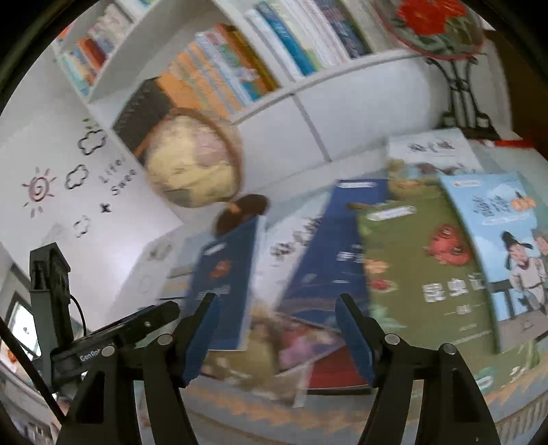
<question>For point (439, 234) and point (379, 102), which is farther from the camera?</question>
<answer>point (379, 102)</answer>
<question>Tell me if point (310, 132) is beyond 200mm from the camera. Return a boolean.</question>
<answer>true</answer>
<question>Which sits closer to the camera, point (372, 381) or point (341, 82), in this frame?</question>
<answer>point (372, 381)</answer>
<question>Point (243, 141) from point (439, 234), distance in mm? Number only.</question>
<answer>421</answer>
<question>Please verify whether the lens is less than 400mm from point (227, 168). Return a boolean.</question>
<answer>true</answer>
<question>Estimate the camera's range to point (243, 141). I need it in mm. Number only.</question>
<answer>433</answer>
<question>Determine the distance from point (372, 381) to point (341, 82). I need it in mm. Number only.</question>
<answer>438</answer>
